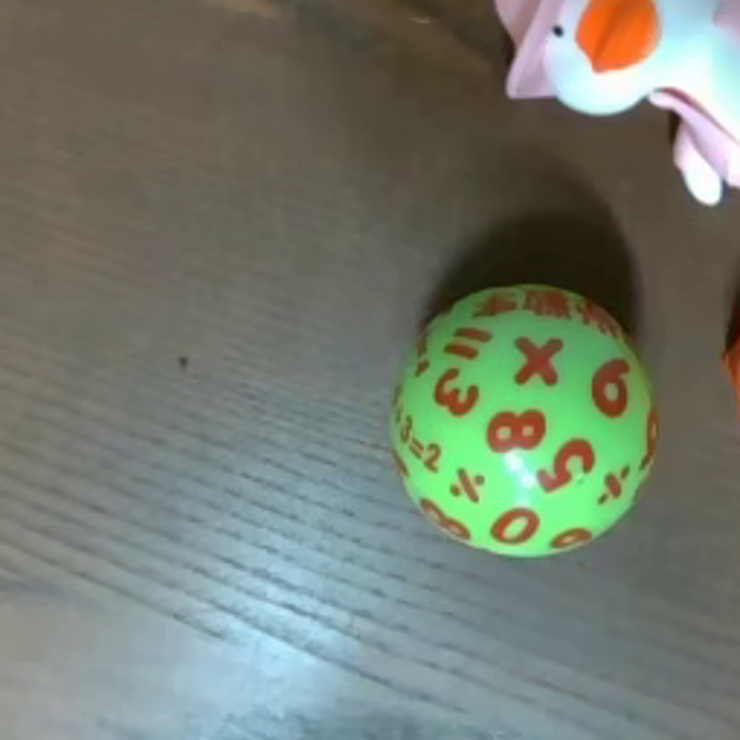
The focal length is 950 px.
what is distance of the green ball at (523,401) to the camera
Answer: About 206mm.
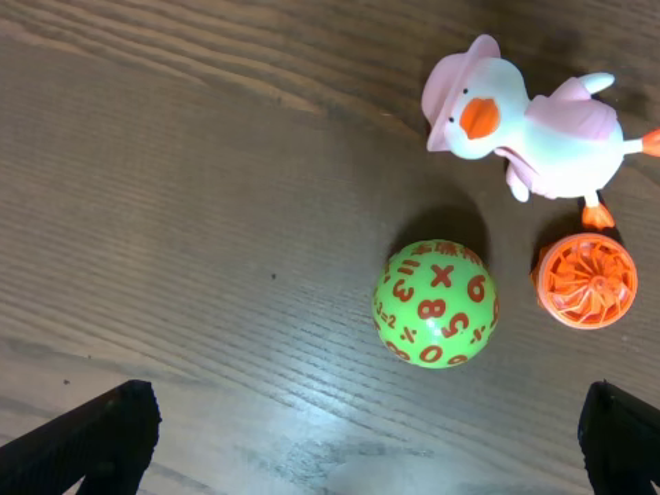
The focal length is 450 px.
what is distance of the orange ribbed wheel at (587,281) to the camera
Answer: About 236mm.
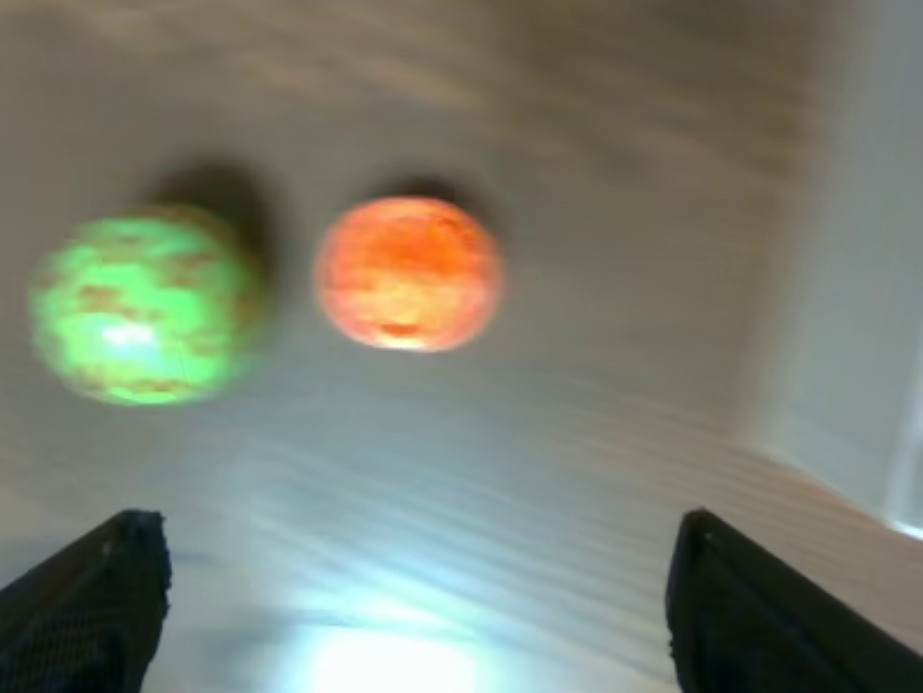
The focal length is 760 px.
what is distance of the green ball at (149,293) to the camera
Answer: About 220mm.
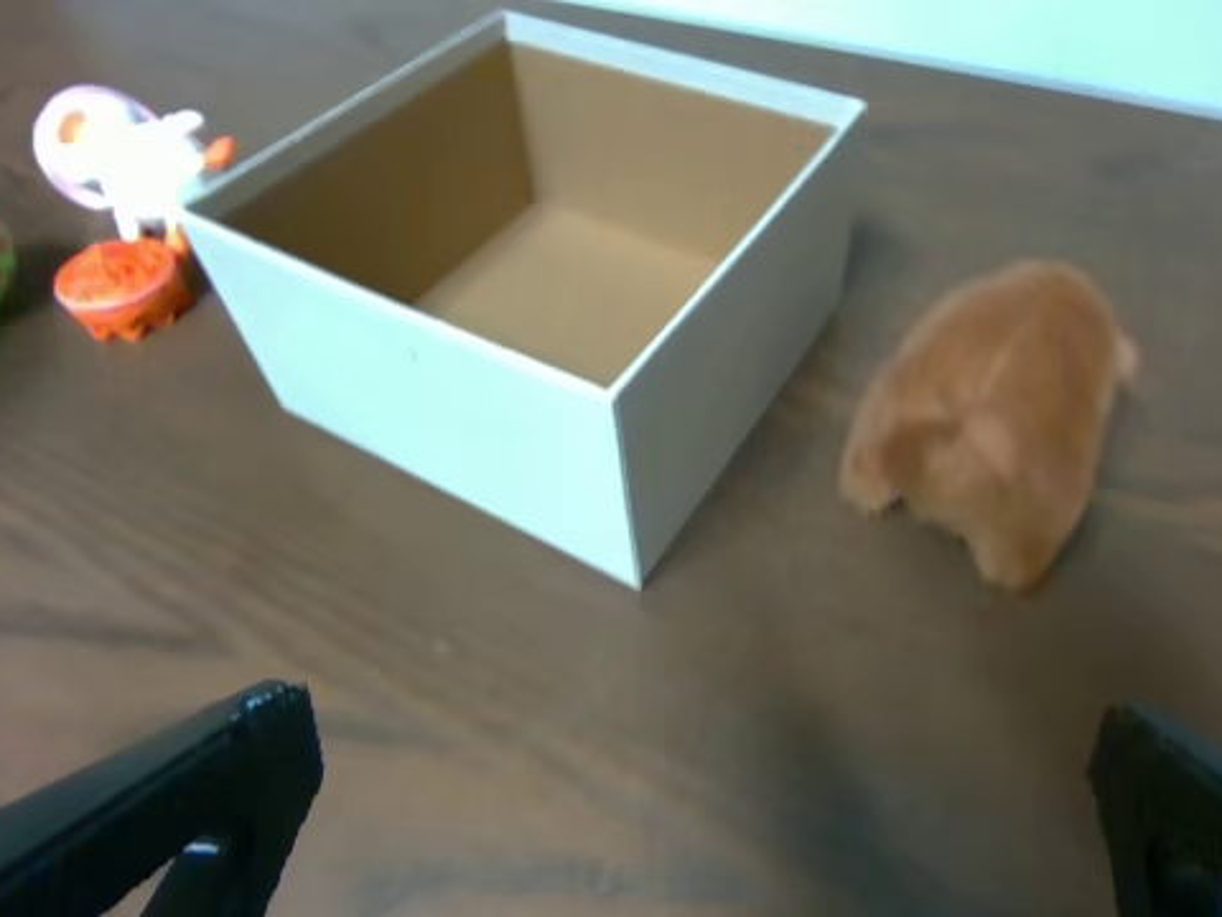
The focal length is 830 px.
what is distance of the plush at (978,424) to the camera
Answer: About 264mm.
